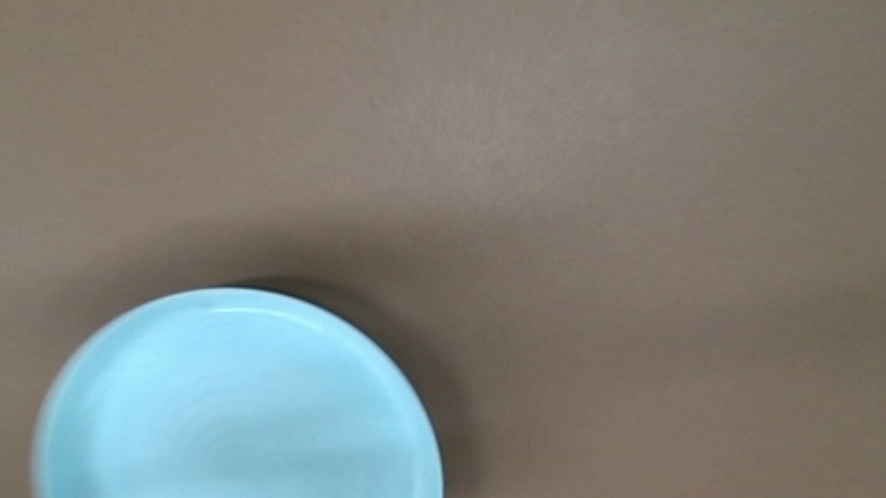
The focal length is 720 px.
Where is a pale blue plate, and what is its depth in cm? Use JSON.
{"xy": [237, 476], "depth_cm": 34.1}
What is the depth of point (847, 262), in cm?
30.9
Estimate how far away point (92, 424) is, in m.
0.337
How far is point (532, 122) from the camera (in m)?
0.302
